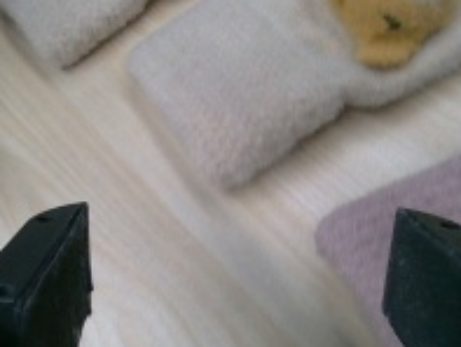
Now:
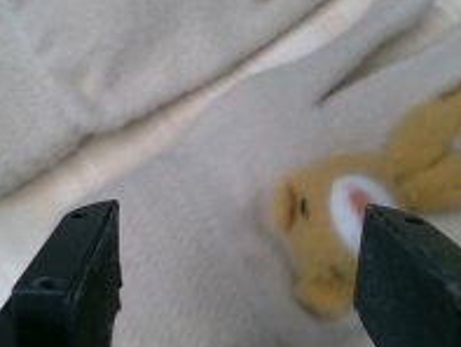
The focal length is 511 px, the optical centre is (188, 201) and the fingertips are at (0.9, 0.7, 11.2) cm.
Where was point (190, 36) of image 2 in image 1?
out of view
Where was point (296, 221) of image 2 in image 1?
out of view
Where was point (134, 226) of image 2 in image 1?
[199, 37]
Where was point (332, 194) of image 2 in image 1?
out of view
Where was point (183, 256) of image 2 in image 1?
[247, 48]
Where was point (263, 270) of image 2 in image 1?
[321, 48]
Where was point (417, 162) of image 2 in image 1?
out of view
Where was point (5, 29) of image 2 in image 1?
out of view
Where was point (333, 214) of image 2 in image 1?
out of view
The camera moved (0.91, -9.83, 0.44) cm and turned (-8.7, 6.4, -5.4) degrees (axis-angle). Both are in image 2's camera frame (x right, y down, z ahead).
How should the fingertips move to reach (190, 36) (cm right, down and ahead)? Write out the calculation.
Match in image 1: out of view, so can't triangulate
Estimated depth ≈ 20.3 cm
Right of the camera = (x − centre x) × depth ÷ focal length = (190 − 188) × 20.3 ÷ 511 = 0.1 cm
Down from the camera = (y − centre y) × depth ÷ focal length = (36 − 201) × 20.3 ÷ 511 = -6.6 cm
Offset = (right, down, depth) − fingertips = (0.1, -6.6, 20.3) − (0.9, 0.7, 11.2) = (-0.8, -7.3, 9.1) cm
Between the fingers? no
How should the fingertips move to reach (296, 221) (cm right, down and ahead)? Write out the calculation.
Match in image 1: out of view, so can't triangulate
Estimated depth ≈ 15.3 cm
Right of the camera = (x − centre x) × depth ÷ focal length = (296 − 188) × 15.3 ÷ 511 = 3.2 cm
Down from the camera = (y − centre y) × depth ÷ focal length = (221 − 201) × 15.3 ÷ 511 = 0.6 cm
Offset = (right, down, depth) − fingertips = (3.2, 0.6, 15.3) − (0.9, 0.7, 11.2) = (2.3, -0.1, 4.1) cm
Between the fingers? no
